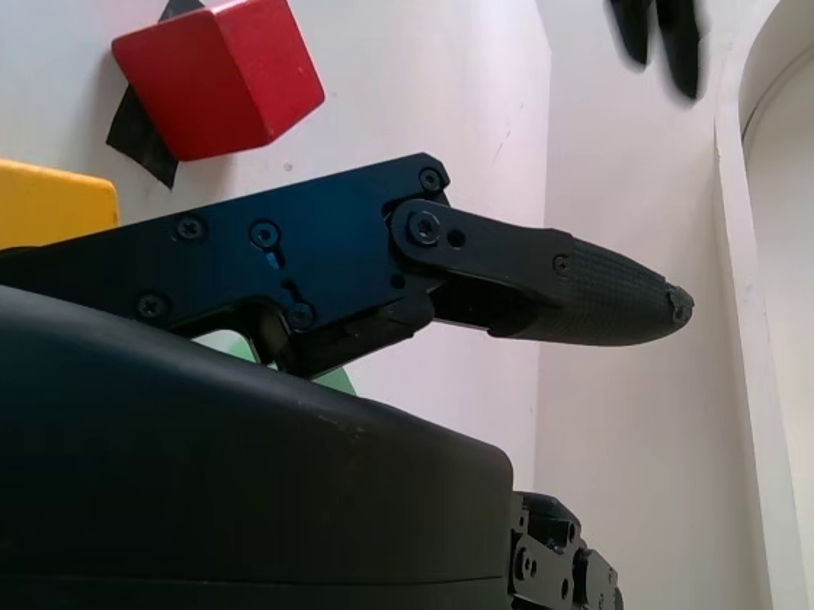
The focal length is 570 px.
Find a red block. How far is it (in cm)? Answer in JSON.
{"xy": [218, 71], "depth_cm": 19.5}
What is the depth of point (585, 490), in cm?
70.2
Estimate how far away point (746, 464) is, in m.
0.638
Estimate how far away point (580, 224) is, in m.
0.834
